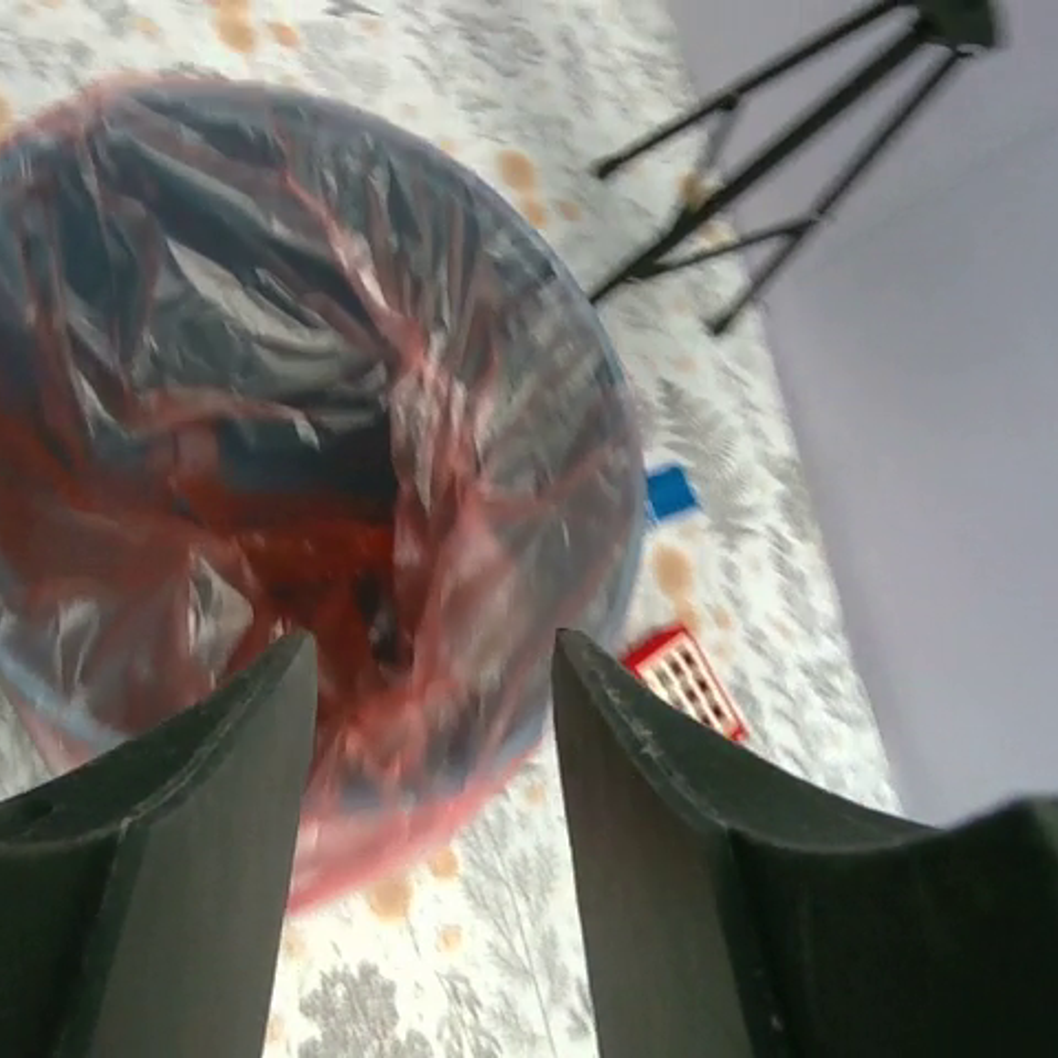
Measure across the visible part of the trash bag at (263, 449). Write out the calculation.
Actual size ≈ 24.4 cm
Opposite edges: (46, 112), (486, 794)
Size in the image = √((486 - 46)² + (794 - 112)²) = 812 px
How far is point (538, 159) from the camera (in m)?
0.733
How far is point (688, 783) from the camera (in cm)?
8.3
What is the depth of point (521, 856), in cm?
56.0
